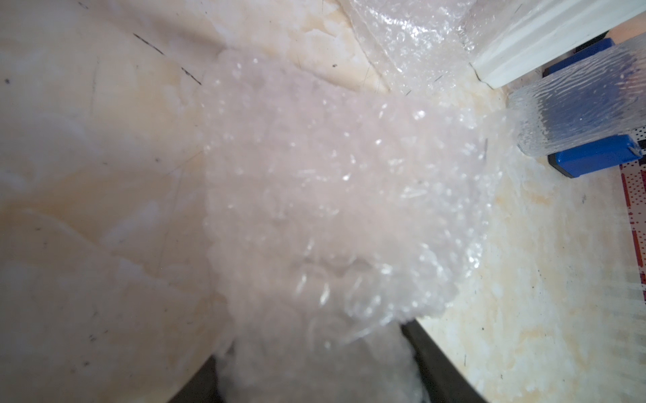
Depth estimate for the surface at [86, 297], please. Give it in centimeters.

9.0 cm

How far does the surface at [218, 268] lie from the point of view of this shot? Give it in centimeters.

11.0 cm

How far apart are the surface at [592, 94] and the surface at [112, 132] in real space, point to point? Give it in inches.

15.2 in

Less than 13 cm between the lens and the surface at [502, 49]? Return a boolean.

false

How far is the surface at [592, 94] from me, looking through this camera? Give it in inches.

8.7 in

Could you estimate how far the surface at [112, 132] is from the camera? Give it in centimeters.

10.1 cm

